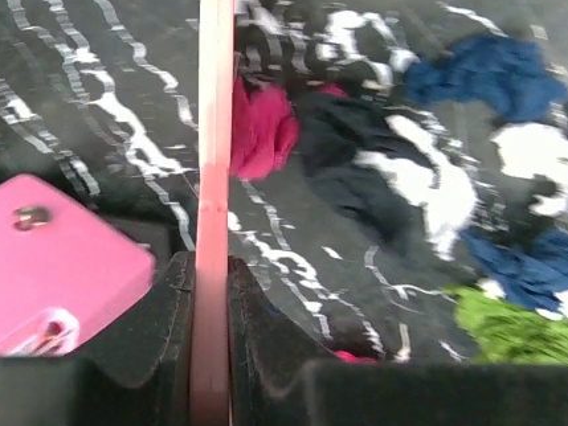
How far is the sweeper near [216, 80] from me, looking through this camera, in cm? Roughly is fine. 14 cm
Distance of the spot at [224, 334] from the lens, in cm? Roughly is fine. 12 cm
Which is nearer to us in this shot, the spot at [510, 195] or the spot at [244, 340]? the spot at [244, 340]
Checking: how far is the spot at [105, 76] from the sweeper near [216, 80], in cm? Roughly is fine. 17 cm
